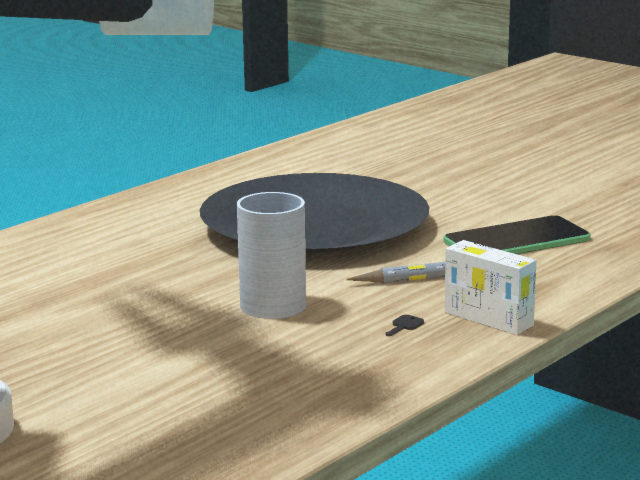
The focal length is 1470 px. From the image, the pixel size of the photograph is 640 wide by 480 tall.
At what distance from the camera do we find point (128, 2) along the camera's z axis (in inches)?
46.18

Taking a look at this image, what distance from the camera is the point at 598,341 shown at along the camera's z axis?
256.5 centimetres

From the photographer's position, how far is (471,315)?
1416 mm

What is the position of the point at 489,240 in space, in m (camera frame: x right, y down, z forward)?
(0.185, 0.001, 1.603)

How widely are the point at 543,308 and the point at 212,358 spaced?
1.105 ft

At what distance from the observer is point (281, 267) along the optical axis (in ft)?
4.634

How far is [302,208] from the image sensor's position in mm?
1413

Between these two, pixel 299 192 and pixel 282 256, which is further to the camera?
pixel 299 192

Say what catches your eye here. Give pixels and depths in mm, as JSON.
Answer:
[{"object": "box", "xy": [490, 286], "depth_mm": 1391}, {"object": "phone", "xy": [524, 235], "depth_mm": 1617}]

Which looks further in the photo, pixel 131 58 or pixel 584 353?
pixel 131 58

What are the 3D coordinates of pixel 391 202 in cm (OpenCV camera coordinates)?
(8.3, -4.4, 171.1)

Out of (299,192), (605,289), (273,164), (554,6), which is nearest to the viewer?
(605,289)

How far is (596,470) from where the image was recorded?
238.8cm

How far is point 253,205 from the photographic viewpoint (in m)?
1.448

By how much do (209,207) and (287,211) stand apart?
294 millimetres

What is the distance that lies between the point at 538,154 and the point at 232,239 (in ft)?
1.615

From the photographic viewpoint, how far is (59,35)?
215.86 inches

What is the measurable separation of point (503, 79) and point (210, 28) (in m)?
1.129
